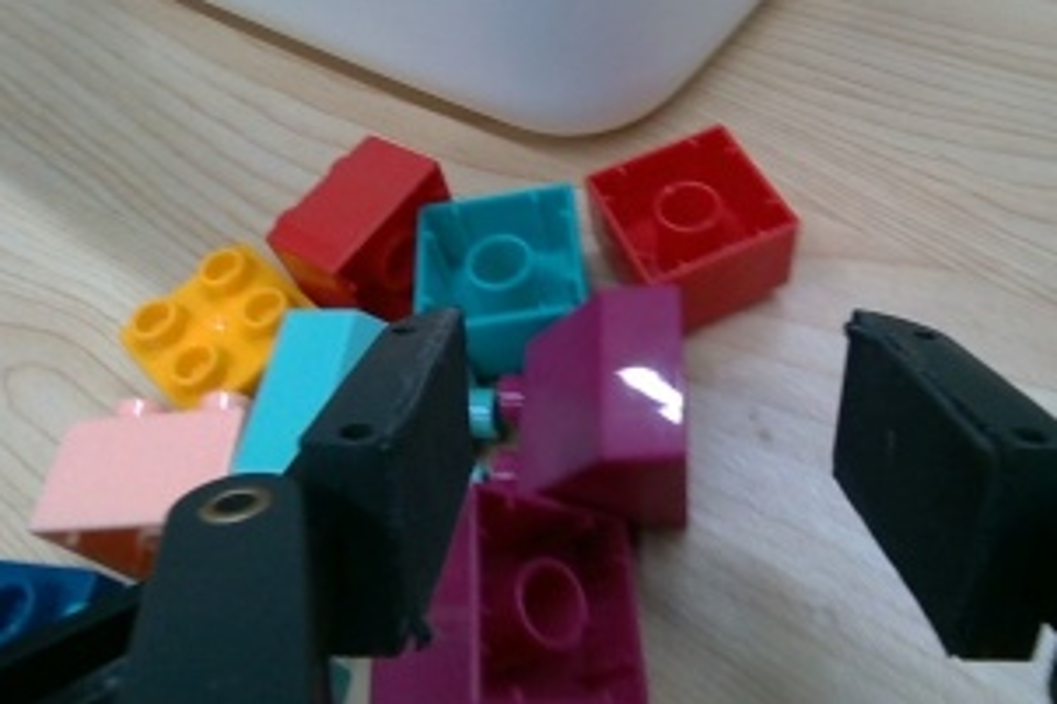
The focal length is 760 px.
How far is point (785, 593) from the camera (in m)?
0.129
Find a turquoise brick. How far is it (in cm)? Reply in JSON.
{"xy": [498, 264], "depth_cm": 15.2}
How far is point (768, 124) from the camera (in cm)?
18.9
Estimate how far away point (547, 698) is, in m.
0.110
